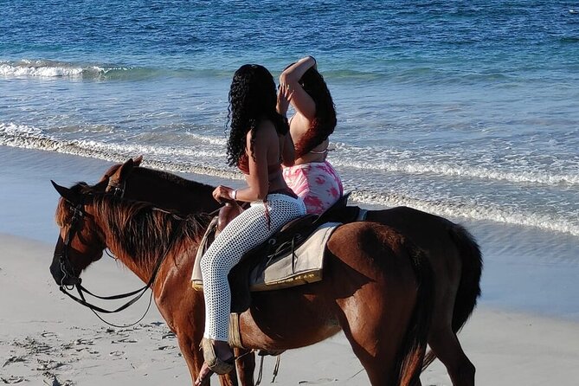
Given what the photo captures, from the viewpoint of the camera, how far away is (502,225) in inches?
555

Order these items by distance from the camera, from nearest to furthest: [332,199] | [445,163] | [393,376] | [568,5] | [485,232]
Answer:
[393,376] < [332,199] < [485,232] < [445,163] < [568,5]

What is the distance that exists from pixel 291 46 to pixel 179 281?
34.7 meters

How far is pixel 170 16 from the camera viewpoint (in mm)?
57017

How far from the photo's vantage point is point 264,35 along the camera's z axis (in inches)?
1812

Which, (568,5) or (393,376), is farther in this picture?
(568,5)

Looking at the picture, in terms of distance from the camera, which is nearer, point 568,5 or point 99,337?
point 99,337

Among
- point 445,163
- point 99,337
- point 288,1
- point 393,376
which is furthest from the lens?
point 288,1

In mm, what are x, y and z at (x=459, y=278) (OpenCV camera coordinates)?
(923, 464, 7675)

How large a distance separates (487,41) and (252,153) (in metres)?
33.1

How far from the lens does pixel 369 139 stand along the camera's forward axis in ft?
69.5

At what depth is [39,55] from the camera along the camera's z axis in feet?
149

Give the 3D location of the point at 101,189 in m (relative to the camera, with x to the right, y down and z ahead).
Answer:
(-1.12, -0.02, 8.38)

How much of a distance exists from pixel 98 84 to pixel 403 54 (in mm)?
7729

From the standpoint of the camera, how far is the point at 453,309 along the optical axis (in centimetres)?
769

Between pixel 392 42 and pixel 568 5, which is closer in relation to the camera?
pixel 392 42

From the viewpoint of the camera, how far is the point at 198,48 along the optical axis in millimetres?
43400

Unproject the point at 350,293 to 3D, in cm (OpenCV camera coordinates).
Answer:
(28, 46, 643)

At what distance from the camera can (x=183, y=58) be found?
40.1m

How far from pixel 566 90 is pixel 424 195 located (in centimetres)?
1076

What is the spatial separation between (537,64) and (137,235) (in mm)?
25058

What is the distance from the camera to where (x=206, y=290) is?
23.0 feet

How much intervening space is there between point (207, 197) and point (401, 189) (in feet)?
26.3
